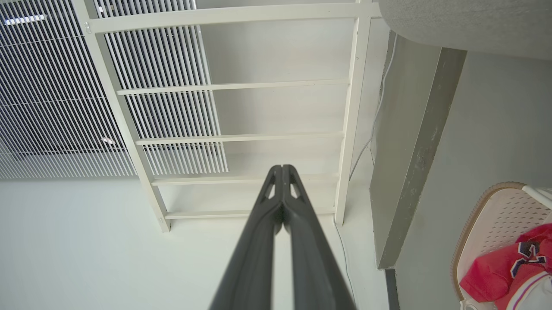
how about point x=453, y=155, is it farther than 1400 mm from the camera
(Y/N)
N
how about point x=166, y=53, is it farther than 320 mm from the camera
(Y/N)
Y
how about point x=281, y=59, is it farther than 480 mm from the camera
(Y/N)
Y
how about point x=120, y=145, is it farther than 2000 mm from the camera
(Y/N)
N
